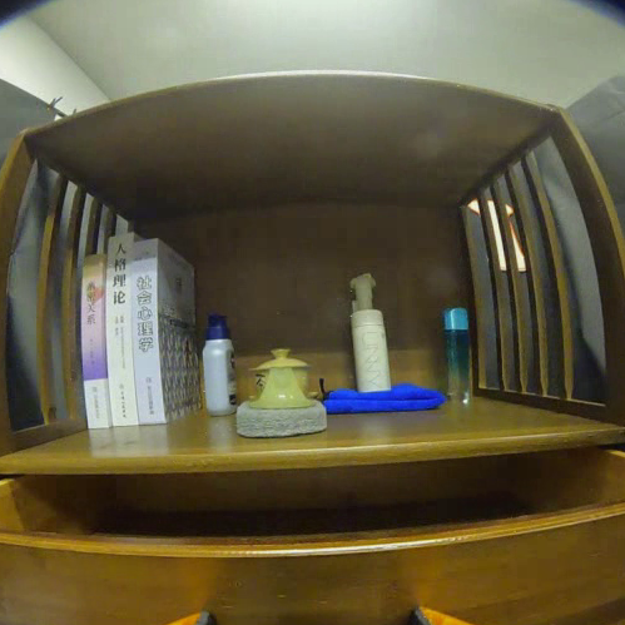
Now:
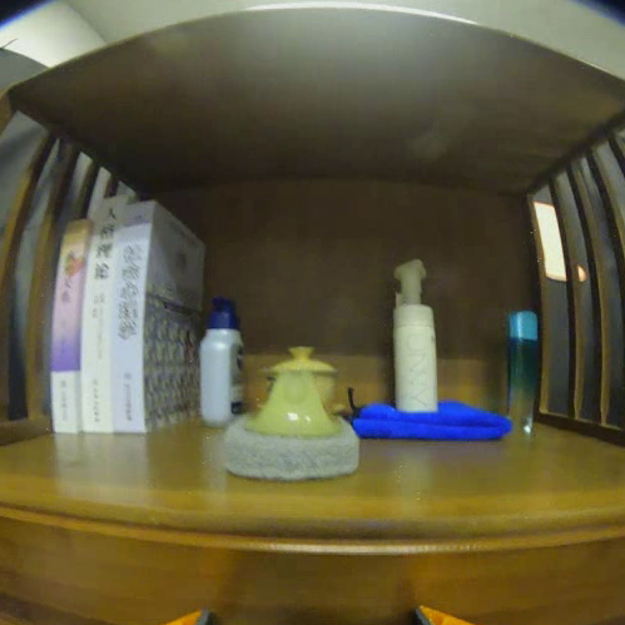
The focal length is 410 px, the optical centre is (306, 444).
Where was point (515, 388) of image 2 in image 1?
[452, 370]
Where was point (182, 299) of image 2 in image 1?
[181, 316]
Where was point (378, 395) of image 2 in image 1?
[344, 382]
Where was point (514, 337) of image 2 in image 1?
[448, 329]
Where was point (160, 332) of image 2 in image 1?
[169, 344]
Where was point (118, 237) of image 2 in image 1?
[130, 269]
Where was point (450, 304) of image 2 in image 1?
[400, 305]
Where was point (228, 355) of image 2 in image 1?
[224, 358]
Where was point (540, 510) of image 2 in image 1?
[441, 441]
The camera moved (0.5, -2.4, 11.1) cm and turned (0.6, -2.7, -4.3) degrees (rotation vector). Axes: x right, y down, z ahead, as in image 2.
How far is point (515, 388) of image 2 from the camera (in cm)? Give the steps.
Same point in image 1: (452, 370)
Lens distortion: too large to triangulate
Estimated depth: about 38.4 cm
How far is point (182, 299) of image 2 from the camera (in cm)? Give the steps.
Same point in image 1: (181, 316)
Lens distortion: too large to triangulate
Estimated depth: about 39.7 cm
